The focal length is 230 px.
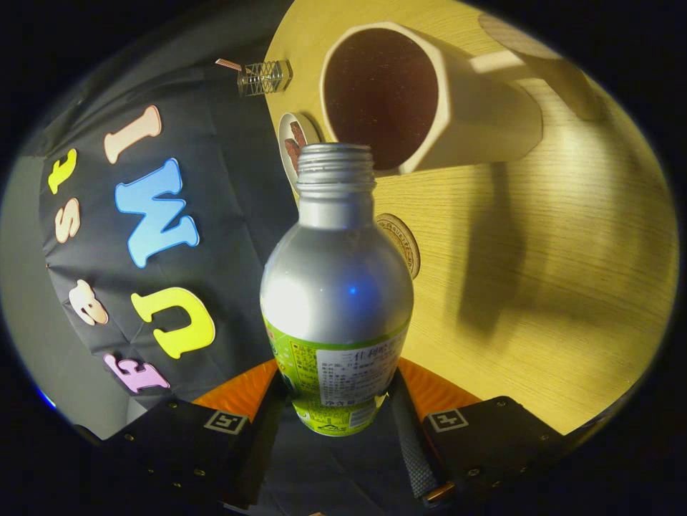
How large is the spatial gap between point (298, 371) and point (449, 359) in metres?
0.304

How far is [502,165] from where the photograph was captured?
0.138 meters

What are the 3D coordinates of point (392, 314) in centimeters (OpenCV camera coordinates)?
(1.7, 2.3, 8.0)

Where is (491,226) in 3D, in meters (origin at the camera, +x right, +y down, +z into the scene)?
(0.130, -0.033, 0.176)

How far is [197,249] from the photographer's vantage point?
2.175 feet

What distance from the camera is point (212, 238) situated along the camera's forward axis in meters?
0.673

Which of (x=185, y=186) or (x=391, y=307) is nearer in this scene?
(x=391, y=307)

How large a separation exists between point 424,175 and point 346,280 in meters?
0.202

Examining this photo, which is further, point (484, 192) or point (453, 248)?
point (453, 248)

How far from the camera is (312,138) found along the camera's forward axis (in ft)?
1.169

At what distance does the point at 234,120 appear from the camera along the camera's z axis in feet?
1.984

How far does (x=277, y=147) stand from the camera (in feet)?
2.221

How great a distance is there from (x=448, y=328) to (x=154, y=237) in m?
0.873

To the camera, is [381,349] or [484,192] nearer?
[381,349]

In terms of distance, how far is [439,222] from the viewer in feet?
0.776

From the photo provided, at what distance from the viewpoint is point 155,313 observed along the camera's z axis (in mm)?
636

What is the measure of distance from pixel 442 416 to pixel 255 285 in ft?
2.469

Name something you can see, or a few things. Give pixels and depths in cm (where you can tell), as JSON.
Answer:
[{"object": "desk", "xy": [553, 287]}, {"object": "cup", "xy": [446, 100]}, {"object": "bottle", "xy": [335, 287], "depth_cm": 7.3}, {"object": "coaster", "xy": [403, 240], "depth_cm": 30.8}]
